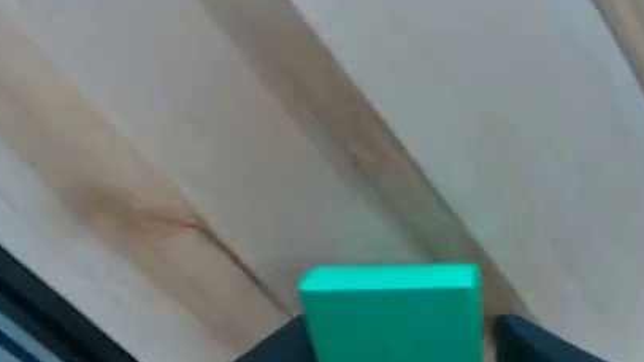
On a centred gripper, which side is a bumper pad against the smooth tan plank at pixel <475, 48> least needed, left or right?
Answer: left
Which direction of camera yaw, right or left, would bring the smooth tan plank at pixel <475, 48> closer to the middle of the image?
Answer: right
